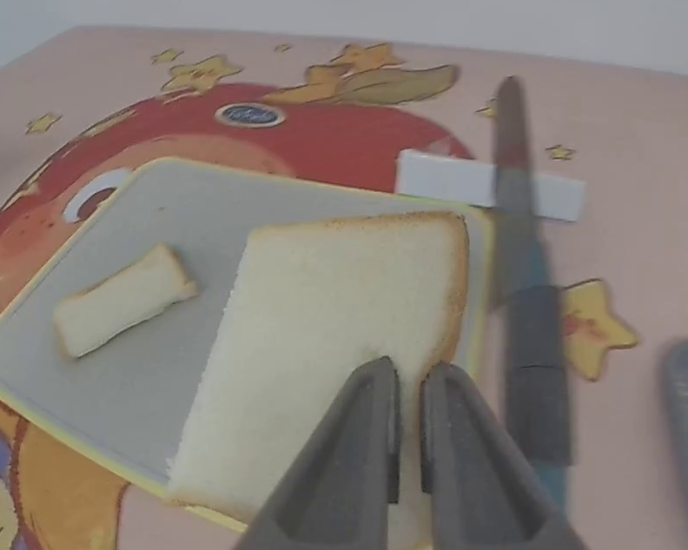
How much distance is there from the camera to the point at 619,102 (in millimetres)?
337

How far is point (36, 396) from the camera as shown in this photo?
21.6cm

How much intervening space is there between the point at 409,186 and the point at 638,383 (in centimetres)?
17.0

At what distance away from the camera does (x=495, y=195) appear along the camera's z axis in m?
0.25

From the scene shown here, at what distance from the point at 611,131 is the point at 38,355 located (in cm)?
41.9

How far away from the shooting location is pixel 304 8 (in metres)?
0.45

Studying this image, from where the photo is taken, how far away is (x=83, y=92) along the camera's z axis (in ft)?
1.41

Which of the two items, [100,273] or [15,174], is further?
[15,174]

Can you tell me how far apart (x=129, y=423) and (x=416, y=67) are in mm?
377

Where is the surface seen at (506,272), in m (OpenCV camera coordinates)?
(0.069, 0.001, 0.188)

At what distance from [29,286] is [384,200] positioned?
22.9cm

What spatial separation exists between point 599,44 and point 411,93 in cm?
21.5

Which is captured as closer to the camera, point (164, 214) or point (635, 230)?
point (635, 230)

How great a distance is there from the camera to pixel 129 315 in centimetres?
24.1

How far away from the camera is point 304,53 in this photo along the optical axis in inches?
17.50

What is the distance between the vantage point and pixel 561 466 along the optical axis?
0.14 meters

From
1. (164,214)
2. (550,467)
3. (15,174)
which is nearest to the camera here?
(550,467)

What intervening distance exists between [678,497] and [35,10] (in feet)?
3.09

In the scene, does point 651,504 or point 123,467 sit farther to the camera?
point 123,467

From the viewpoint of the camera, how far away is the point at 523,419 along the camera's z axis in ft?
0.47

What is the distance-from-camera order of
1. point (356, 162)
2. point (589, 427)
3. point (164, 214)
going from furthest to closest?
point (356, 162) > point (164, 214) > point (589, 427)

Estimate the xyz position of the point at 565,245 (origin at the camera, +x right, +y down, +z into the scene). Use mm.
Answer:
(129, -12, 248)

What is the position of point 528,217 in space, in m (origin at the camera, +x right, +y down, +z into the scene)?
(0.080, -0.022, 0.186)
